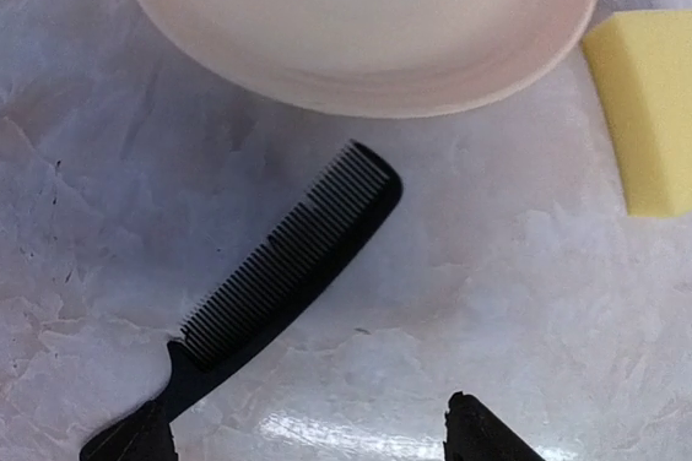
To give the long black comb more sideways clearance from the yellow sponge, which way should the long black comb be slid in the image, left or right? left
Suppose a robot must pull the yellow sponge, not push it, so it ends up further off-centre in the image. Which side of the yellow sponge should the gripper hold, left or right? right
